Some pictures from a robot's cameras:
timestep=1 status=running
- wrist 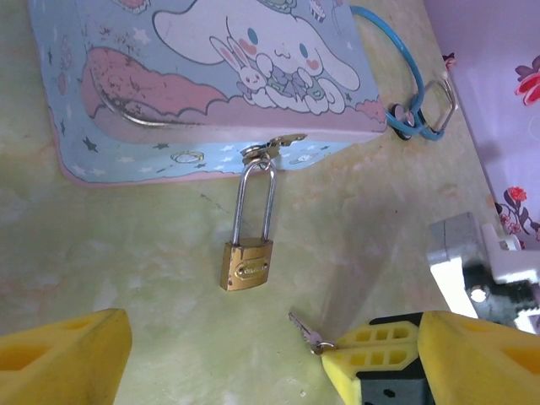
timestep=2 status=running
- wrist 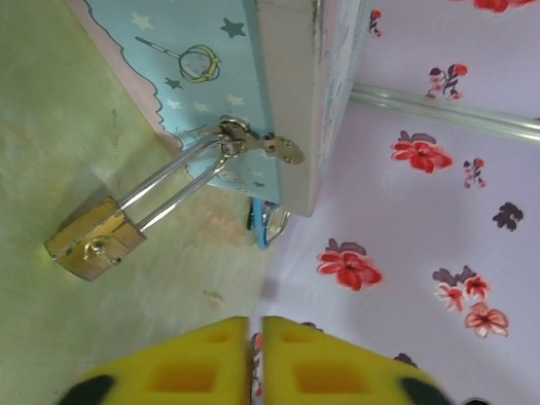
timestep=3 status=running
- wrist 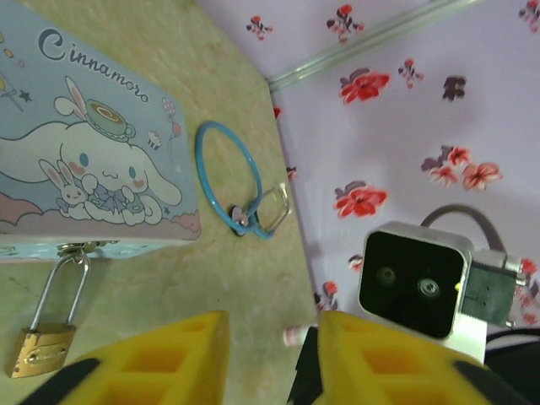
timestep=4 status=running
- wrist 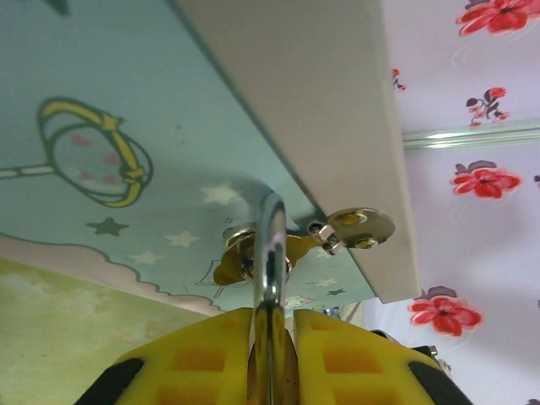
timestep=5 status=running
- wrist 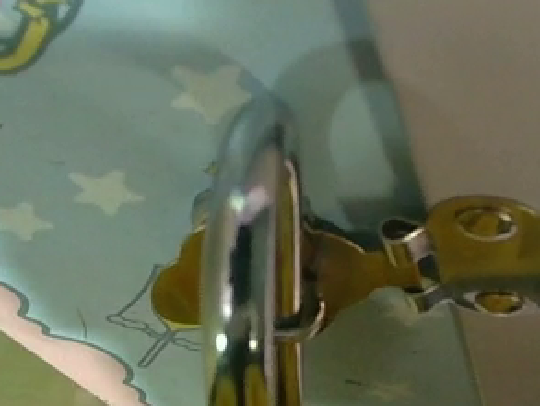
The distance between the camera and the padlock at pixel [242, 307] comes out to 6 centimeters.
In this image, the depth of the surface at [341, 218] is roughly 7 centimeters.
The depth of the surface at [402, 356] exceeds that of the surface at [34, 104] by 2 centimeters.
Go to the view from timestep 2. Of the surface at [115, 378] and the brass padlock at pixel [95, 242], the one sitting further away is the brass padlock at pixel [95, 242].
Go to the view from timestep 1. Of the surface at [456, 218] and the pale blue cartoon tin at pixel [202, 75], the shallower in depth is the pale blue cartoon tin at pixel [202, 75].
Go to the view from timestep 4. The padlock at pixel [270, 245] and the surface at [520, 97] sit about 73 centimeters from each other.
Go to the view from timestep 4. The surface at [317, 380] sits 6 centimeters from the camera.
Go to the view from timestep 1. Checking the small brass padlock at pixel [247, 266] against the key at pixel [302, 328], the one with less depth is the small brass padlock.
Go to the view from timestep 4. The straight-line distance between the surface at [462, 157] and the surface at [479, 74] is 19 centimeters.
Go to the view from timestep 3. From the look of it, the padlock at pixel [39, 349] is 19 centimeters from the camera.
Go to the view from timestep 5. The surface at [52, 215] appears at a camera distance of 8 centimeters.
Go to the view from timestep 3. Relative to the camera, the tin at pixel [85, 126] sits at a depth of 19 centimeters.
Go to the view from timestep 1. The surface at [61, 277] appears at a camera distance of 14 centimeters.
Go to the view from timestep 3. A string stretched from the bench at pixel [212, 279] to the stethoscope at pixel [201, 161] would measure 15 centimeters.
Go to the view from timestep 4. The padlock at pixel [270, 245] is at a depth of 7 centimeters.
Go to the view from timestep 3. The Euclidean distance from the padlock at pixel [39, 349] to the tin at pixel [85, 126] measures 13 centimeters.
